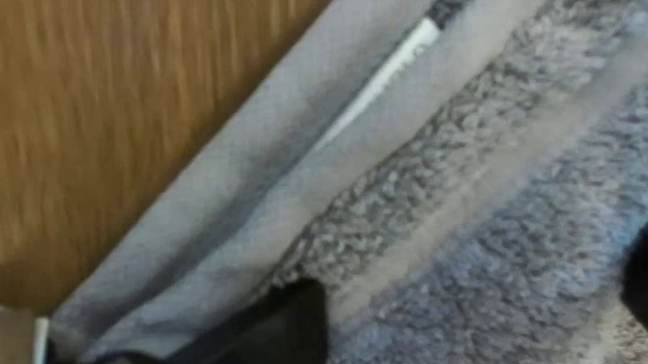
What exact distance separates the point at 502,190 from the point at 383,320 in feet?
0.12

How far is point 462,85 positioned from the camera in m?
0.12

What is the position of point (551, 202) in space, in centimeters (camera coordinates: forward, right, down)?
(13.7, 4.9, 0.5)

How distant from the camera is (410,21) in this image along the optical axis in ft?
0.40

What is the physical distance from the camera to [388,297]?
13.4 centimetres

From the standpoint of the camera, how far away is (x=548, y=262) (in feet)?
0.47

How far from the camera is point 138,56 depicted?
111 millimetres

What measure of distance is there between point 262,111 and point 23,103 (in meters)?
0.04

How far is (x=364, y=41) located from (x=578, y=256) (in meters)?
0.07

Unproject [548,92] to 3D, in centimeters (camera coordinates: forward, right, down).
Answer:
(12.9, 4.6, -1.8)

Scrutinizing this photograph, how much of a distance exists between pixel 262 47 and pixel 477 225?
5.8 cm

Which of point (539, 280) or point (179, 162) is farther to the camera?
point (539, 280)

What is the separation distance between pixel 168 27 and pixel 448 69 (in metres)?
0.05

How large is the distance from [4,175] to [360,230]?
0.214 ft

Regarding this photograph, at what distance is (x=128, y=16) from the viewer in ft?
0.35

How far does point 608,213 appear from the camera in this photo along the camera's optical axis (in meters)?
0.14

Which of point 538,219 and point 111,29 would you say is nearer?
point 111,29

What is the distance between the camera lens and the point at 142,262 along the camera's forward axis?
0.397 ft

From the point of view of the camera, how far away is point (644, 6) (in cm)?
12.7

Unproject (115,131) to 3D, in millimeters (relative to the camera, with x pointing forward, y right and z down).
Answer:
(114, -37, -9)

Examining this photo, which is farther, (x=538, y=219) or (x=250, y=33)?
(x=538, y=219)
